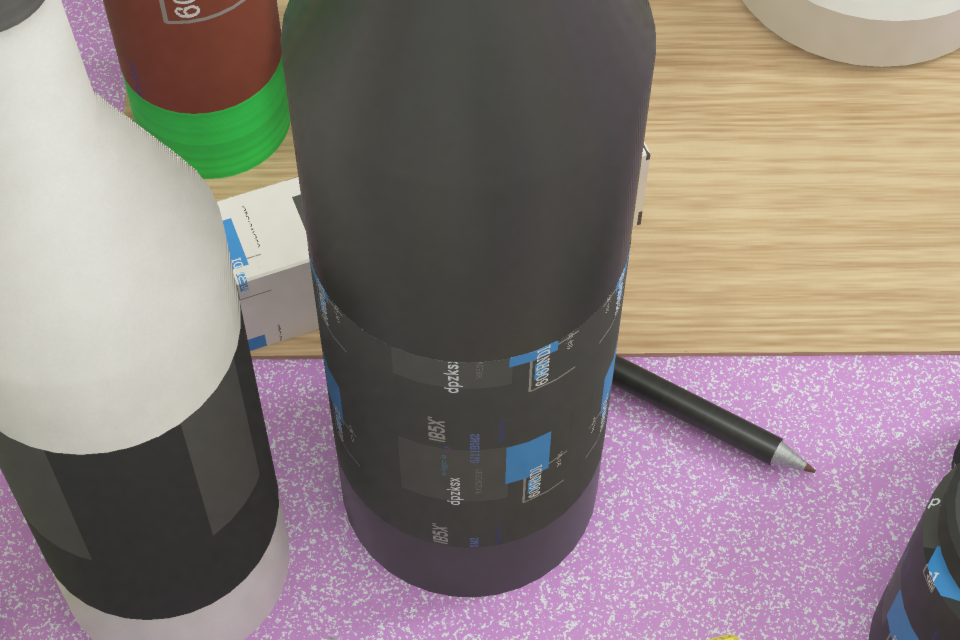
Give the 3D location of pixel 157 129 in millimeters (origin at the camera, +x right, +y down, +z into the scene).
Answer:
(-119, -70, 665)

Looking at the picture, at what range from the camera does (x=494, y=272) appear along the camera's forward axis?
1.411 ft

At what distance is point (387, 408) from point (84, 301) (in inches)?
4.37

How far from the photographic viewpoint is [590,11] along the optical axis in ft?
1.290

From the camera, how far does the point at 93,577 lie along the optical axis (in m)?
0.528

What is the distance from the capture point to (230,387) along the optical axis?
1.563 ft

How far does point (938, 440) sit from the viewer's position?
629 millimetres

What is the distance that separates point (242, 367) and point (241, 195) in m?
0.152

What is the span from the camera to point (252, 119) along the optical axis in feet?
2.176

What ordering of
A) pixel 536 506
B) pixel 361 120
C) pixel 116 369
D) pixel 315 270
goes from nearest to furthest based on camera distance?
pixel 361 120 → pixel 116 369 → pixel 315 270 → pixel 536 506

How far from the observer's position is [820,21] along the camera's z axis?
69.5 cm

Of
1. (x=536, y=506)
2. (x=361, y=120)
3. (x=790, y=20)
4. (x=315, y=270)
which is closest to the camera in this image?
(x=361, y=120)

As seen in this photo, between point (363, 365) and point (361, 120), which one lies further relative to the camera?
point (363, 365)

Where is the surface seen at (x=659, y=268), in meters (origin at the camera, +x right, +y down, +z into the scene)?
(0.066, -0.019, 0.663)

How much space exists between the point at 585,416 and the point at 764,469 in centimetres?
12.2

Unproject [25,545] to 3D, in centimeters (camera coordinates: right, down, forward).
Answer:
(-15.3, 7.6, 60.7)

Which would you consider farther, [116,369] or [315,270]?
[315,270]

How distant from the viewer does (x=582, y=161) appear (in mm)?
406

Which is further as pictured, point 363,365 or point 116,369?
point 363,365

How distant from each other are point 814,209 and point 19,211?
36.0 cm

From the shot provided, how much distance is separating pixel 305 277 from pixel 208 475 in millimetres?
138

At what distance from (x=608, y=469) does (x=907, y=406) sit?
10.9 centimetres

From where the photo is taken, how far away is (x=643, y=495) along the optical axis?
0.618 m
